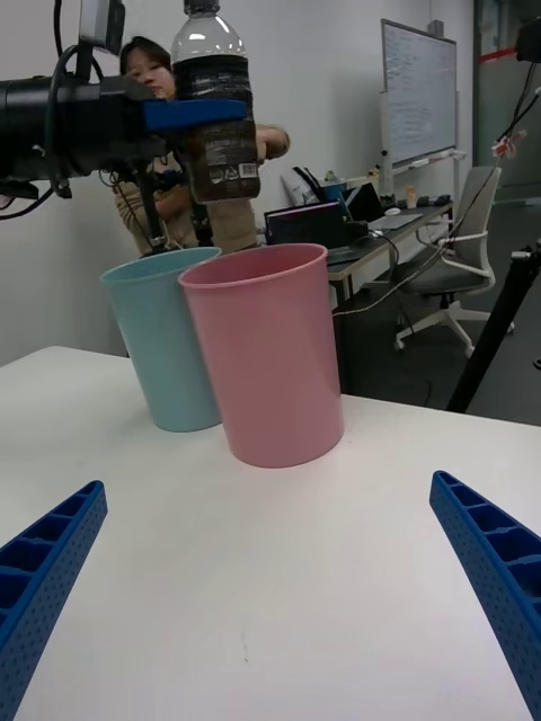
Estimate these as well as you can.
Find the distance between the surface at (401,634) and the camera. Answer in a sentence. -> From the lens, the surface at (401,634) is about 11.8 in away.
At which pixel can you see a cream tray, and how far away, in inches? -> I don't see the cream tray anywhere in the frame.
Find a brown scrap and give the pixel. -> I can't see the brown scrap here.
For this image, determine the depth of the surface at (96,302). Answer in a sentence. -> Measured from the camera, the surface at (96,302) is 68.8 in away.
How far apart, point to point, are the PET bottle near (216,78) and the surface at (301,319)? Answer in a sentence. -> The distance separating the PET bottle near (216,78) and the surface at (301,319) is roughly 8.7 in.
